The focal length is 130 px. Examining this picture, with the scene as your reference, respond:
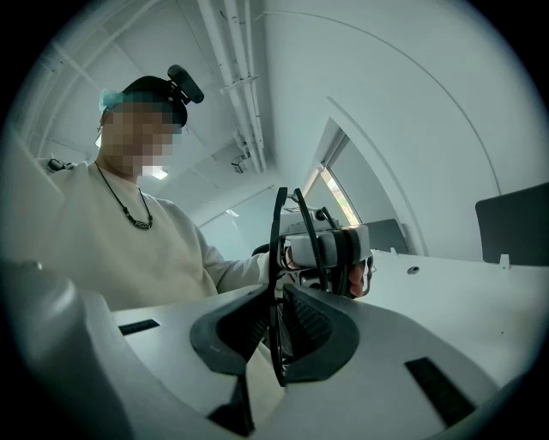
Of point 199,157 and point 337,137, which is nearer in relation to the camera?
point 337,137

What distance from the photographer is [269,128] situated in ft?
6.651

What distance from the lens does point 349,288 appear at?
12.3 cm

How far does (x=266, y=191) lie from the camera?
9.255 ft

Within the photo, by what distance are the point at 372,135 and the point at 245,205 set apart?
2.557 meters

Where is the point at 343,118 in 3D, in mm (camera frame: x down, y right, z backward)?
(-641, 419, -633)

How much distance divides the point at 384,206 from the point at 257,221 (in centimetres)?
228.0

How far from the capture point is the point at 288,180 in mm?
2528

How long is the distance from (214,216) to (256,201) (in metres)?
0.987

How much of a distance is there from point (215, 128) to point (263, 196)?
65.65 inches

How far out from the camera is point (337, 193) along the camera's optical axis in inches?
58.88

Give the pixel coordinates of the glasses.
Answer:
(274, 247)

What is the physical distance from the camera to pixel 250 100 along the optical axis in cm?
122.9

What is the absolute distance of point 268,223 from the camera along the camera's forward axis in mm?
2746

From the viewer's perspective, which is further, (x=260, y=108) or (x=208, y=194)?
(x=208, y=194)

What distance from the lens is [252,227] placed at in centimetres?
274.2

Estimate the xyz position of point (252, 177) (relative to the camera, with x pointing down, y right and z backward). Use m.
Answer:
(-0.967, -0.550, -2.818)
